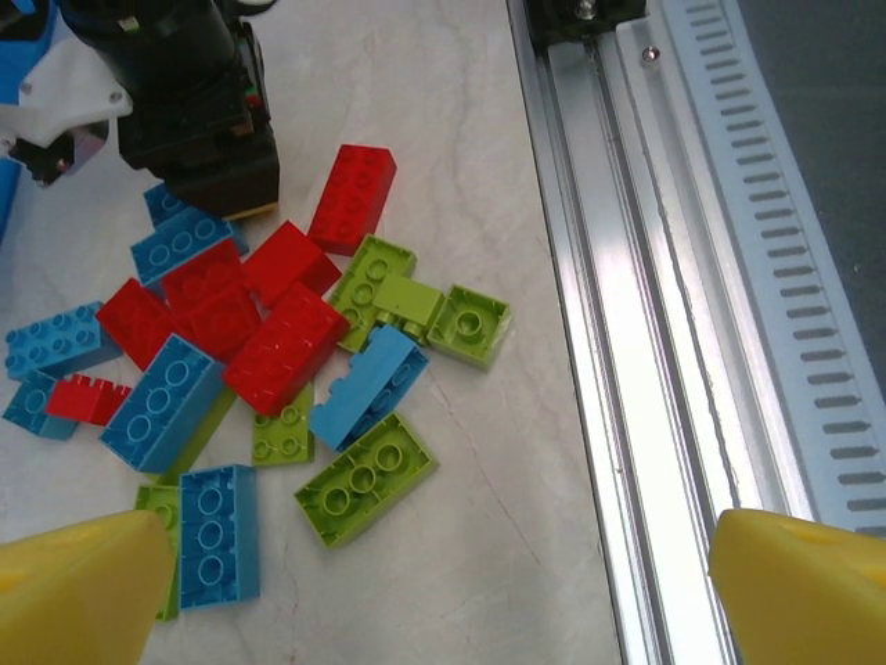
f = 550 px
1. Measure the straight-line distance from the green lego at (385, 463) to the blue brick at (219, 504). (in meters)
0.085 meters
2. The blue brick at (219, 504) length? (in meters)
0.063 meters
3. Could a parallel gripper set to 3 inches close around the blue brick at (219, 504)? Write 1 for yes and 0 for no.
1
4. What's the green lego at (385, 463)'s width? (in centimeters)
3.4 centimeters
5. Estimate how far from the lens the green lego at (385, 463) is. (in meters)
0.263 meters
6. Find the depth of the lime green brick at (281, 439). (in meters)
0.282 meters
